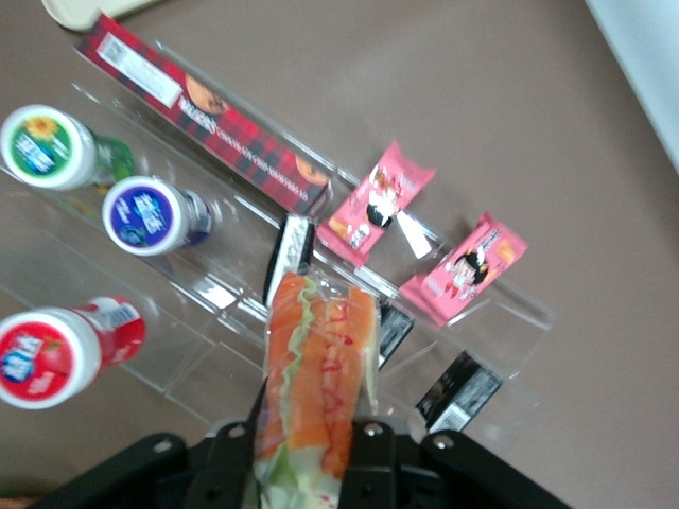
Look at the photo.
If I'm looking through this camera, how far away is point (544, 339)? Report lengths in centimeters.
It's 47.2 cm away.
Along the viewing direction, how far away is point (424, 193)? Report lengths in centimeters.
Roughly 46.2 cm from the viewpoint.
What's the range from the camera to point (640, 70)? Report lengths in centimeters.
That's 46.5 cm.
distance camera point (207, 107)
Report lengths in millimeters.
I'd estimate 340 mm.
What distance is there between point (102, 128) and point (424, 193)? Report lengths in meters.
It's about 0.362 m.
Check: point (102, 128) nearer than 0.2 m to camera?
No
